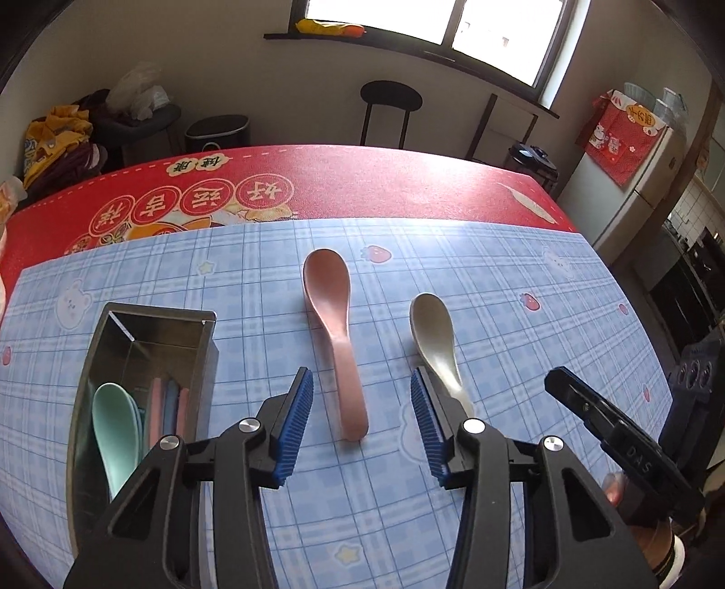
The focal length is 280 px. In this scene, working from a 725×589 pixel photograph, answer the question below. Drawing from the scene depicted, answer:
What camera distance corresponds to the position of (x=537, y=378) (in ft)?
0.710

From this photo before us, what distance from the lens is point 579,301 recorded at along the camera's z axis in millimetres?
299

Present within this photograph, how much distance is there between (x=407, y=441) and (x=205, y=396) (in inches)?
5.25

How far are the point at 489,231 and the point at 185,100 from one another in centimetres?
111.6

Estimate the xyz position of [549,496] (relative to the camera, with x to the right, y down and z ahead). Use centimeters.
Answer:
(4.8, 4.9, 4.5)

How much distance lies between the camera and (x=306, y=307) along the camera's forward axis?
0.218m

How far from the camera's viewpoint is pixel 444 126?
1.088 meters

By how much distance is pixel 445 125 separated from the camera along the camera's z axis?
3.554 ft

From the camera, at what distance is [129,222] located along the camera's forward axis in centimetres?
23.7

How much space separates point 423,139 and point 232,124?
847 millimetres

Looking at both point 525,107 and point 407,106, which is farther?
point 525,107

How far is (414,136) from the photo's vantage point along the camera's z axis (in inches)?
43.62

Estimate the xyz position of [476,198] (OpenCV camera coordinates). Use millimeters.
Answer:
(182, -162, 391)

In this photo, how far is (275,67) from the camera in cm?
71.8

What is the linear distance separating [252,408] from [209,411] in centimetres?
3.0

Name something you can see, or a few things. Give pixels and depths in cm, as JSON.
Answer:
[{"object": "pink spoon", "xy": [338, 335], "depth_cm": 18.9}, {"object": "steel tray", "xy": [136, 326], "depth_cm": 15.3}]

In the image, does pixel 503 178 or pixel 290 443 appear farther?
pixel 503 178

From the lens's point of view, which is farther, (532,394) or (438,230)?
(438,230)
